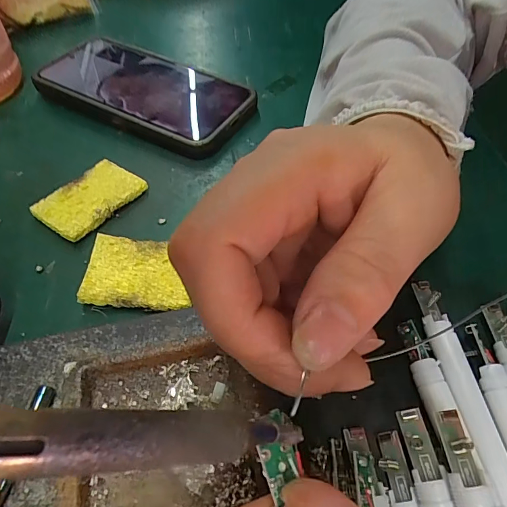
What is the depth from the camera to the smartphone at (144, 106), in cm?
28.5
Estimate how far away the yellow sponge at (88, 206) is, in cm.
22.8
